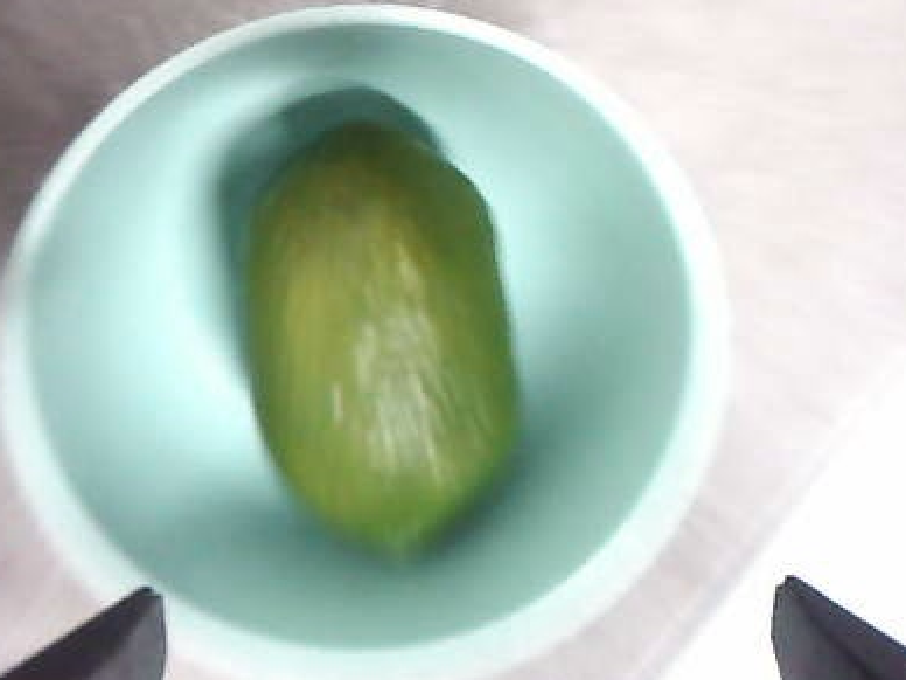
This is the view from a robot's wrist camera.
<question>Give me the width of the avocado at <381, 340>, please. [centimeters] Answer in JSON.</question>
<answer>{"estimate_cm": 4.8}</answer>
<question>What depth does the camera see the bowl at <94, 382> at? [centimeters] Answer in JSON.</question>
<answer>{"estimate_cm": 19.6}</answer>
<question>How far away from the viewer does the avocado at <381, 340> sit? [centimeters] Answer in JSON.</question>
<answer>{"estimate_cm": 18.4}</answer>
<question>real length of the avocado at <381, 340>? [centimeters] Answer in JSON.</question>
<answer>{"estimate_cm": 8.3}</answer>
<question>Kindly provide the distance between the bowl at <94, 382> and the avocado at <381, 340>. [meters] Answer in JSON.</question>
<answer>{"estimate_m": 0.056}</answer>
